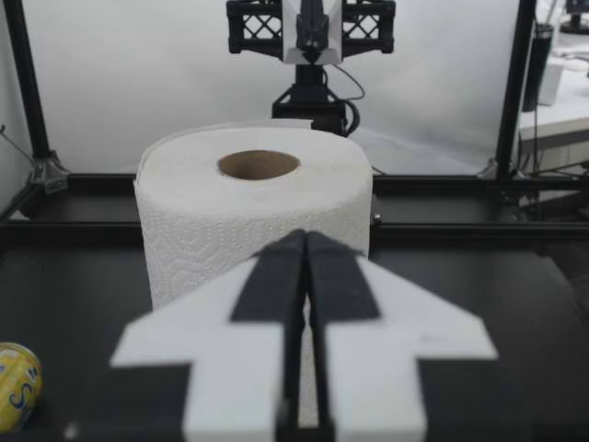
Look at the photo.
Which one is farther, camera-wise: the point at (409, 161) or the point at (123, 210)?
=> The point at (409, 161)
Along the viewing direction, how far away is the point at (519, 173)?
=> 92.9 centimetres
If I'm looking through this camera, how far away is the point at (340, 196)?
=> 28.5 centimetres
The point at (340, 196) is how far from the point at (134, 133)?
=> 68.7 centimetres
Need depth of the point at (560, 301) from the camera.
=> 63.4 centimetres
What's the camera depth reading for the point at (134, 133)?
=> 89.9 centimetres
Guess how far the point at (488, 156) is from the lens.
=> 95.8 centimetres
